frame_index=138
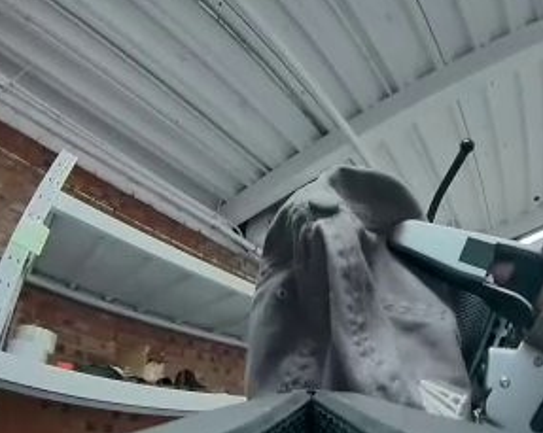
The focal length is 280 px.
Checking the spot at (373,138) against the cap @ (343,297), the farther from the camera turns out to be the spot at (373,138).
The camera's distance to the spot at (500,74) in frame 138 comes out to 117 cm.
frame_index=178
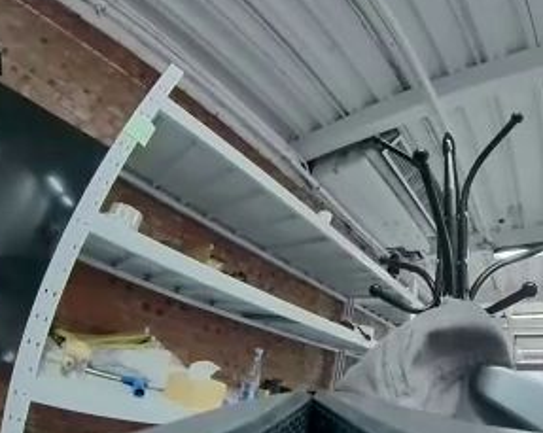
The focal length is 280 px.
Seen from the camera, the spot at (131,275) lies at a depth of 123 cm.
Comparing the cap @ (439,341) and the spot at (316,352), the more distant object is the spot at (316,352).
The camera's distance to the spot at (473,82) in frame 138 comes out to 123 cm.
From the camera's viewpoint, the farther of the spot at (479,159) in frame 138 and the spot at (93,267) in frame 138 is the spot at (479,159) in frame 138.
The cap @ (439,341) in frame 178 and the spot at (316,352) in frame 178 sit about 210 cm from each other.
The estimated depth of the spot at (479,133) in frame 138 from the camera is 166 cm.
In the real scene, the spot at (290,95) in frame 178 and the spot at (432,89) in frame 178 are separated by 97 cm, point to point.
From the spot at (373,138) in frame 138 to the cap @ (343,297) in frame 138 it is 159 cm.
